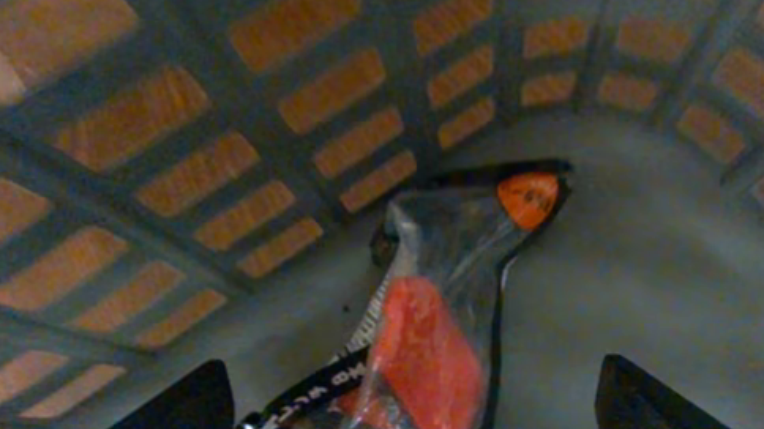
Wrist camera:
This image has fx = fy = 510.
> Compared with the jaws, is the round orange sticker near (x=528, y=193) on the left or the right? Tell me briefly.
Right, judging by the image.
> Homework: given the wrist camera view, must the robot's hand move up or down to point directly at the round orange sticker near (x=528, y=193)? Tell me briefly.
Up, toward the round orange sticker near (x=528, y=193).
> How far into the scene is the round orange sticker near (x=528, y=193), counting from the camera? Use centimetres. Roughly is fine. Tell me briefly.
It's about 15 cm away.
